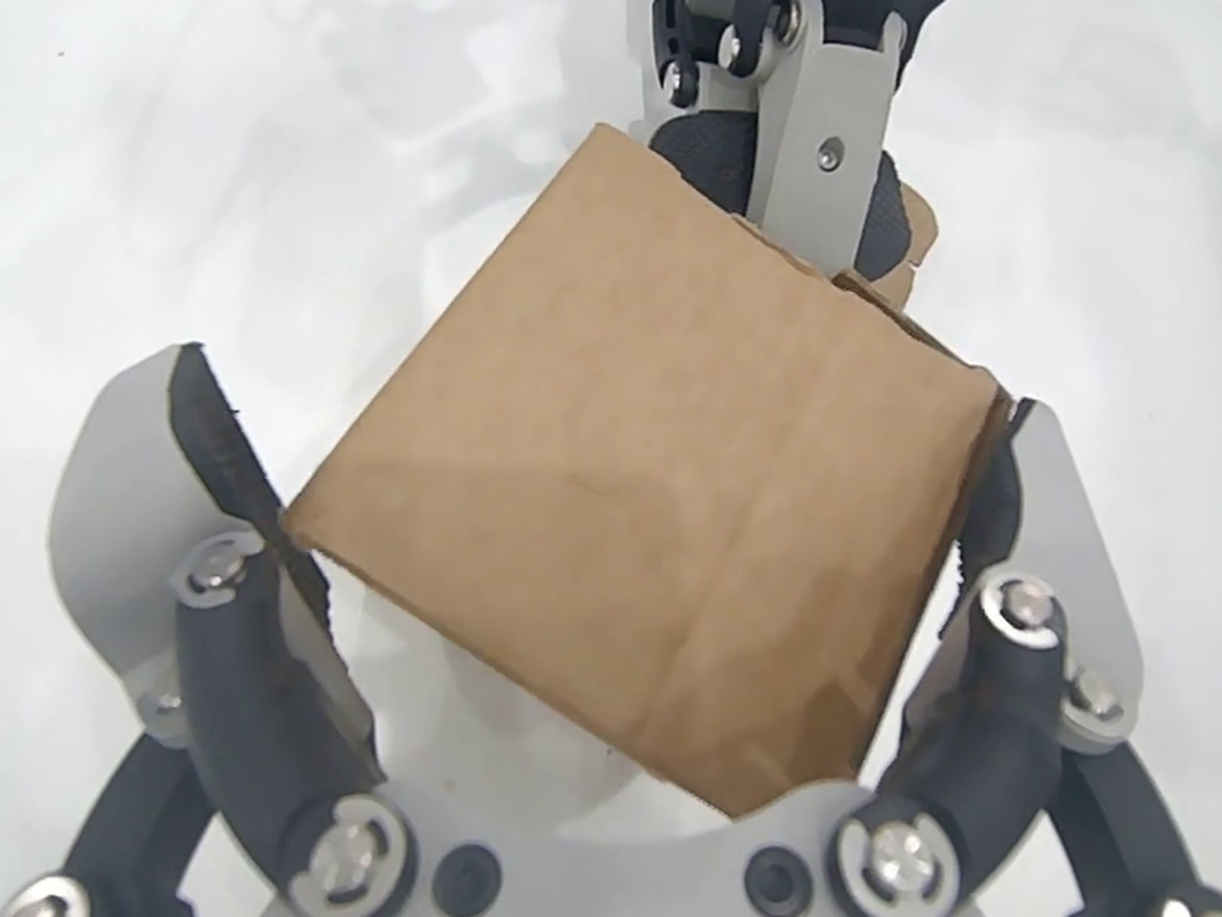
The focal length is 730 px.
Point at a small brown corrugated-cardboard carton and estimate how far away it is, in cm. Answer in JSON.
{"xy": [666, 472], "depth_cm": 10.5}
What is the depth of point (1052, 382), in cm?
22.5
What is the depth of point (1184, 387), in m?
0.235
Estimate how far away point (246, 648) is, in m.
0.073
